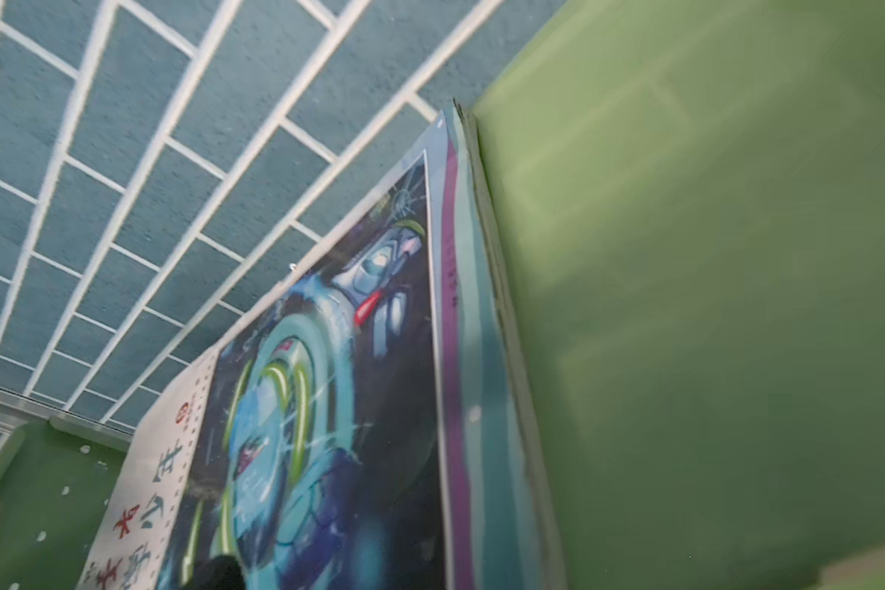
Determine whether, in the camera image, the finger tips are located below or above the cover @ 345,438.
The finger tips appear below the cover @ 345,438 in the camera image.
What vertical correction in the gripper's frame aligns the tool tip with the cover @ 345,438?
Move 22 mm down.
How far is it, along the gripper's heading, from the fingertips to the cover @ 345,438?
Something like 57 mm.
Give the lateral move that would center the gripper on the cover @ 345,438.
38 mm to the left or so.
